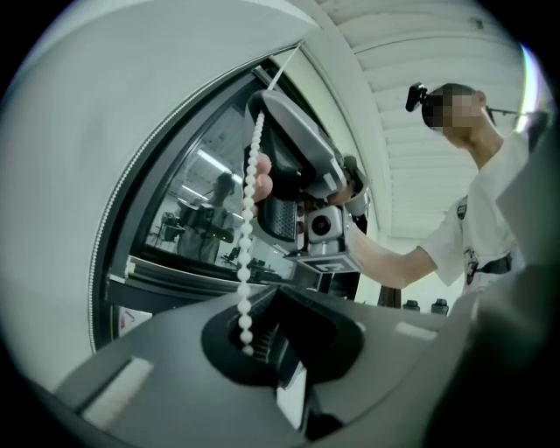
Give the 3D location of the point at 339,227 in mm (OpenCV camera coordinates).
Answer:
(52, 4, 106)

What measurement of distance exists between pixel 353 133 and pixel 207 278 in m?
1.422

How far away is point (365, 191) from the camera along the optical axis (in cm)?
11.3

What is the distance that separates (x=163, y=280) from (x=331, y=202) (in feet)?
1.113

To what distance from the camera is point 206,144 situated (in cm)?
28.3

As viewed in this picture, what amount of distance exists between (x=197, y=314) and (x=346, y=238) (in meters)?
0.116

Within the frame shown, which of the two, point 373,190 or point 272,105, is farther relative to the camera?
point 373,190

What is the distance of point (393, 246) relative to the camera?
2619 millimetres

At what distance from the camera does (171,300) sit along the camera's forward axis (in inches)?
8.47

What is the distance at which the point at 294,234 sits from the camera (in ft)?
0.415

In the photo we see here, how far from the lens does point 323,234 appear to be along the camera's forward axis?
0.114 m

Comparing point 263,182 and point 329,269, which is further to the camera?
point 329,269

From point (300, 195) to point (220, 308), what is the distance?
0.426ft

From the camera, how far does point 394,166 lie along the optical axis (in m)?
1.349

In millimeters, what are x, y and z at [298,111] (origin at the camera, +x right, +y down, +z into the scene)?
(15, -86, 83)

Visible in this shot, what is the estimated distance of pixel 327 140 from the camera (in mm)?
102

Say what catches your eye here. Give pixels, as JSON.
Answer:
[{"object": "bead chain", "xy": [246, 236]}]

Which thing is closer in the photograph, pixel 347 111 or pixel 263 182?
pixel 263 182
